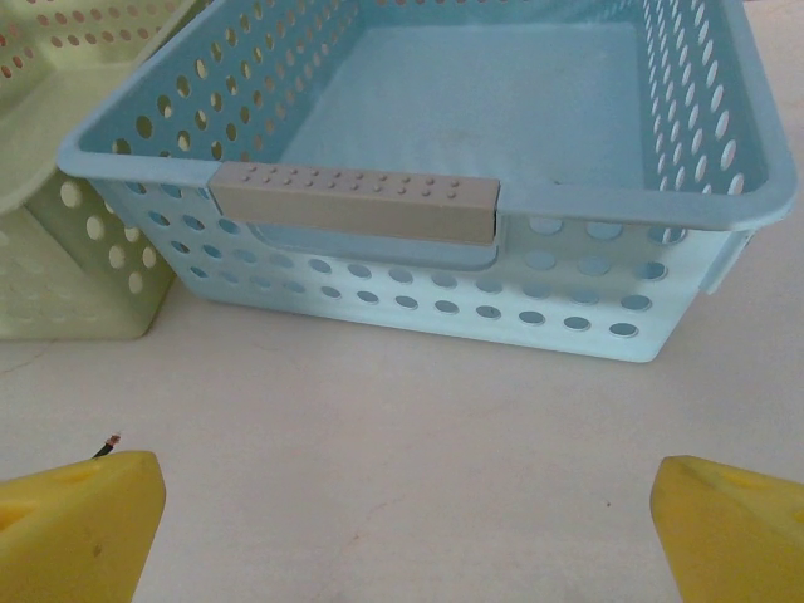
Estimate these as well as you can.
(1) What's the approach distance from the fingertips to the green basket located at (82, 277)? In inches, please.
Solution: 3.6 in
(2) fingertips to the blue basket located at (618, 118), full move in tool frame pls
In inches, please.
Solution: right 4.4 in, up 1.7 in and forward 8.2 in
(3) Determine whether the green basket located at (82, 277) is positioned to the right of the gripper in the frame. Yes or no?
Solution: no
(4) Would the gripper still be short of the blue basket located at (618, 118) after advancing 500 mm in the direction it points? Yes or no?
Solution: no
